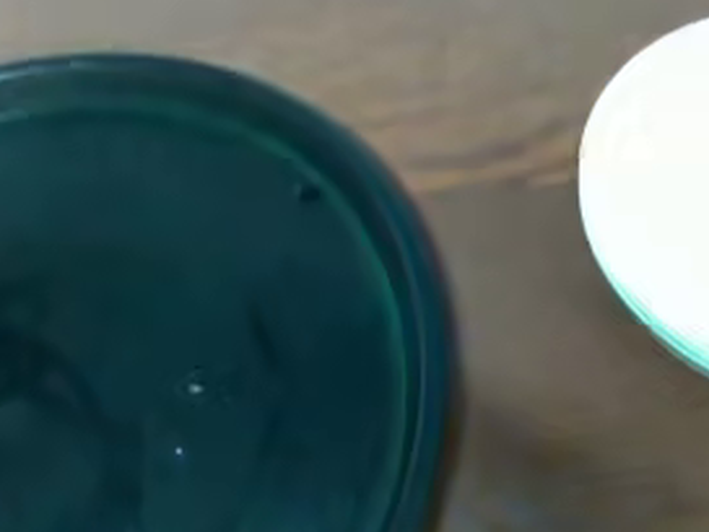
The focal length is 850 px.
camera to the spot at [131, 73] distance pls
approx. 420 millimeters
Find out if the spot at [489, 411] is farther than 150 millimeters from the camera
yes
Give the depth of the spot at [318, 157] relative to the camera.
approx. 376 millimeters
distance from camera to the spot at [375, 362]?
approx. 322 millimeters
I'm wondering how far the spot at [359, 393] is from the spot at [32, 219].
approx. 180 millimeters
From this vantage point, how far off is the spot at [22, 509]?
approx. 309 millimeters
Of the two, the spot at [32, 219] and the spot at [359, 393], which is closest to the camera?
the spot at [359, 393]
